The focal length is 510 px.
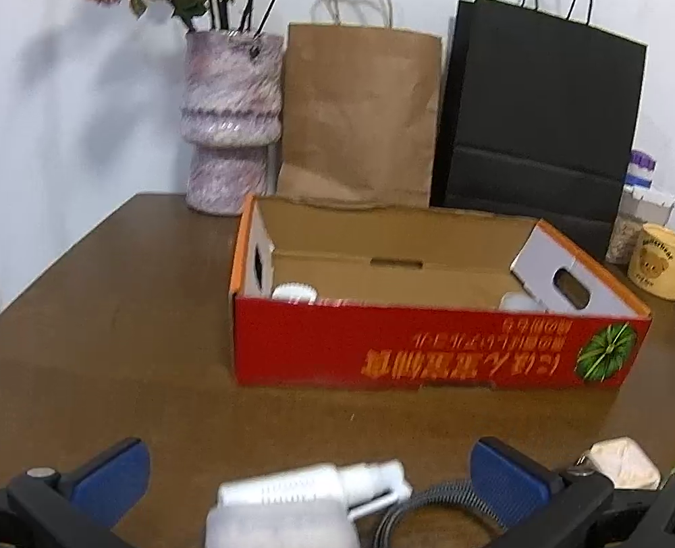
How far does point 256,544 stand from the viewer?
0.180m

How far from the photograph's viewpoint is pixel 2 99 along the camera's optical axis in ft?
2.232

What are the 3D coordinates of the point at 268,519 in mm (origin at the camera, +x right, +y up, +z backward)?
(-28, -102, -190)

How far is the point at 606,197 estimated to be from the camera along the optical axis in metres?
0.621

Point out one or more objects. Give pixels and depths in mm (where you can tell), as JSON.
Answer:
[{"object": "black coiled cable", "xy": [422, 522]}, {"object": "white spray bottle", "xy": [308, 495]}, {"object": "white cap", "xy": [294, 293]}, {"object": "black bag", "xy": [544, 111], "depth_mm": 586}, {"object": "brown paper bag", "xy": [358, 117], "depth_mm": 642}, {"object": "flower vase", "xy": [233, 138], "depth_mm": 595}]

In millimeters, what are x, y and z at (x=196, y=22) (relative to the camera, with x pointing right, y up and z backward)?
(-178, 331, -581)

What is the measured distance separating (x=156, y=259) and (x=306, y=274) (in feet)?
0.523

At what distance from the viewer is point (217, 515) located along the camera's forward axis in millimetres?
189

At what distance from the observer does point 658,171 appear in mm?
721

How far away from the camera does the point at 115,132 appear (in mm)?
716

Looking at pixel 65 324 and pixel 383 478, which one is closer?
pixel 383 478

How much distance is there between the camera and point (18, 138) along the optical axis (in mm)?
711

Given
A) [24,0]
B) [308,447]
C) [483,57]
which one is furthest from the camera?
[24,0]

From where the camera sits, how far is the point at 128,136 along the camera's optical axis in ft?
2.359

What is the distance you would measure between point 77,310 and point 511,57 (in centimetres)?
56.2

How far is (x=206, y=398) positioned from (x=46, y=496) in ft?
0.820

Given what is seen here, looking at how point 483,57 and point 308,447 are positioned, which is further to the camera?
point 483,57

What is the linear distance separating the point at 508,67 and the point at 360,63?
7.52 inches
